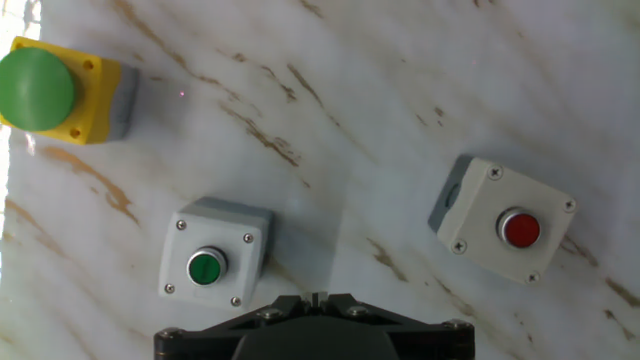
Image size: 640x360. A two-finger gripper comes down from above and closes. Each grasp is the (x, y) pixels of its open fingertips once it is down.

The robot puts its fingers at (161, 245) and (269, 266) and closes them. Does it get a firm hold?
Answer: Yes

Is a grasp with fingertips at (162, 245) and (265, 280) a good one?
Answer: Yes

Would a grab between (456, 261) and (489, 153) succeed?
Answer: Yes

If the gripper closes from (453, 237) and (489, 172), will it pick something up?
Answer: No

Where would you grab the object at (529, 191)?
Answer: [[466, 265], [523, 164]]

